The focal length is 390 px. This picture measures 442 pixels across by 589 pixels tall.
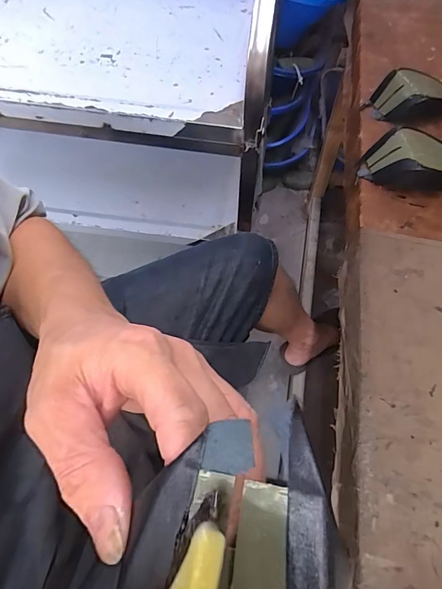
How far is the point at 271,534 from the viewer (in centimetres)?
12.5

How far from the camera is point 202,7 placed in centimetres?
60.9

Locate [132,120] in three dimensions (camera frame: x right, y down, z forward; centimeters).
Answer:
(-11.4, -23.0, 49.2)

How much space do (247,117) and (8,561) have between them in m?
0.480

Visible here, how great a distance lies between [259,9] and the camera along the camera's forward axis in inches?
16.08

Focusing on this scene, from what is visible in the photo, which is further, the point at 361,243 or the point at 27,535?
the point at 361,243

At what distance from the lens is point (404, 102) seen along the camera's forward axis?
1.612ft

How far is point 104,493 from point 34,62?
610mm

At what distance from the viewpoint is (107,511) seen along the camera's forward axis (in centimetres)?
15.6

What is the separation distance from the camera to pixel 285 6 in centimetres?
70.6

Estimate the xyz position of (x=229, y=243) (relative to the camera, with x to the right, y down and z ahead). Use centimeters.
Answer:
(1.6, -7.9, 56.9)

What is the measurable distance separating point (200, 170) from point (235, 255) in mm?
287

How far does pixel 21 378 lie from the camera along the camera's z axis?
11.59 inches

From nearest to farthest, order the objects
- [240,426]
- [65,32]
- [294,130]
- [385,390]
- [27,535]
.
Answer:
[240,426] → [27,535] → [385,390] → [65,32] → [294,130]

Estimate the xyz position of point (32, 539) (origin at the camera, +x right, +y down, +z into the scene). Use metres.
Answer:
(-0.134, 0.175, 0.333)

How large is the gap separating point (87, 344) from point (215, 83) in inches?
18.50

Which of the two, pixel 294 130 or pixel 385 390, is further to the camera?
pixel 294 130

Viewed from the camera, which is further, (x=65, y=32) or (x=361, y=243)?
(x=65, y=32)

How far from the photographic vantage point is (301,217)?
4.249 ft

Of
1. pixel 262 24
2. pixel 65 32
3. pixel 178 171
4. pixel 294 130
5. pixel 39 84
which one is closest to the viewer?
pixel 262 24

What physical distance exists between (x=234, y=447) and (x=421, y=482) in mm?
283

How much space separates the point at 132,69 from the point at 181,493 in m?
0.573

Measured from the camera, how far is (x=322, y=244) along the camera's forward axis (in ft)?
4.029
